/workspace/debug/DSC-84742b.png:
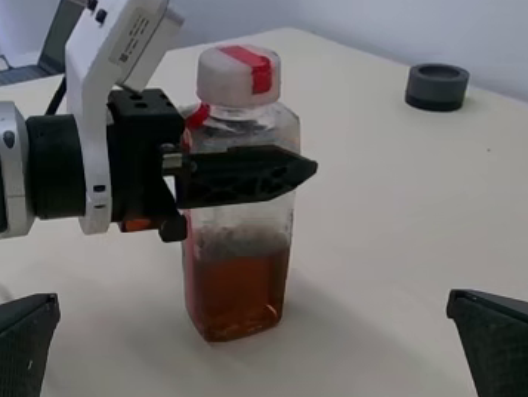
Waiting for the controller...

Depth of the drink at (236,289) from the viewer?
Maybe 31.3 cm.
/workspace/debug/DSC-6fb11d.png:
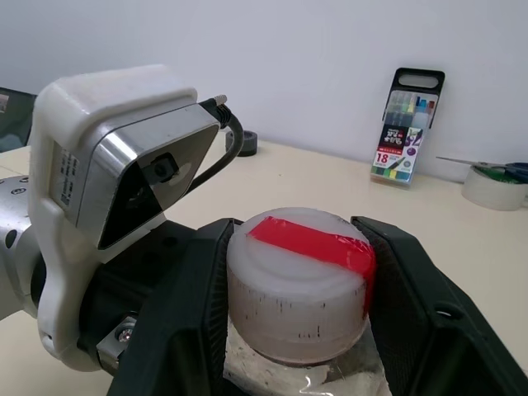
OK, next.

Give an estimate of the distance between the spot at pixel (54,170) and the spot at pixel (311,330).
Looks like 8.2 cm.
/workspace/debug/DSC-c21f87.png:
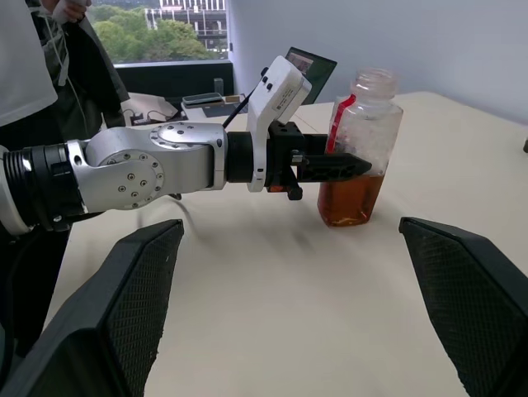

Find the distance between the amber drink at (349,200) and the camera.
The depth is 33.4 cm.
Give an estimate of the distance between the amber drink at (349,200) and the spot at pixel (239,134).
Straight line: 13.1 cm.
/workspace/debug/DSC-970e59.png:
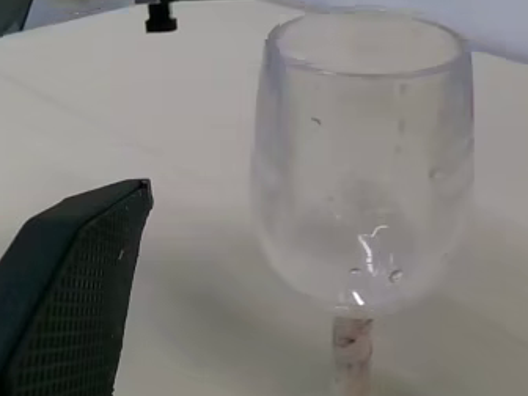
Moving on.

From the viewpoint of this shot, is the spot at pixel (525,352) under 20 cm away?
No.
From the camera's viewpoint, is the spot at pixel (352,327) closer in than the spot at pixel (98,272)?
No.
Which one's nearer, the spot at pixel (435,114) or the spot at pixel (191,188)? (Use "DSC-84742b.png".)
the spot at pixel (191,188)
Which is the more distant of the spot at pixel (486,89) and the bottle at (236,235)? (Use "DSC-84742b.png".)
The spot at pixel (486,89) is farther.
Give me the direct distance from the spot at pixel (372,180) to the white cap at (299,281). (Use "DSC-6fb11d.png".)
Close to 53.9 cm.
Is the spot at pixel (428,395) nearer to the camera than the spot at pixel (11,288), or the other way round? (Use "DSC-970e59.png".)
That's the spot at pixel (11,288).
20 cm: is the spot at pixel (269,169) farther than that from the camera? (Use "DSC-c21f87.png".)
Yes.
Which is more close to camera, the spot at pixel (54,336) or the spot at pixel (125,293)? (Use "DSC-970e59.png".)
Looks like the spot at pixel (54,336).
